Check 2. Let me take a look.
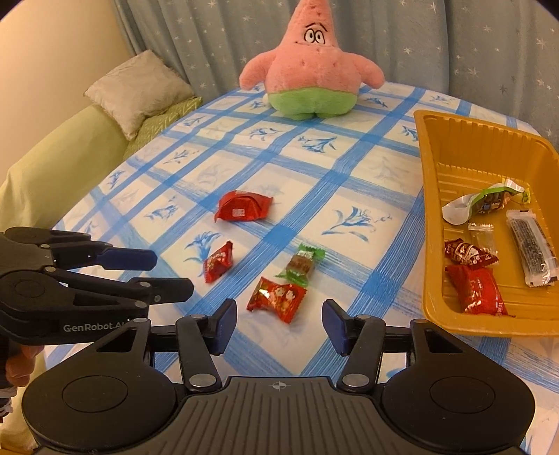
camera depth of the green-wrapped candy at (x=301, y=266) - 23 cm
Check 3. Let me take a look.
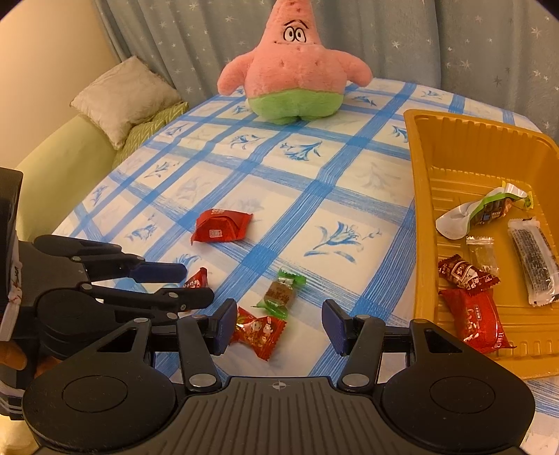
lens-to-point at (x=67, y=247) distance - 16 cm
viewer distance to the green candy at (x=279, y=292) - 21 cm
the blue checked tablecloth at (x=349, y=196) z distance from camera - 28 cm
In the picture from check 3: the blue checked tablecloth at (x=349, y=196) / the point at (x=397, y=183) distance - 6 cm
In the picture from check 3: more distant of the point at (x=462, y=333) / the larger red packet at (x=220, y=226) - The larger red packet at (x=220, y=226)
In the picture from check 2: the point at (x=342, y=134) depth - 38 cm
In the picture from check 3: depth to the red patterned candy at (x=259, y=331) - 19 cm
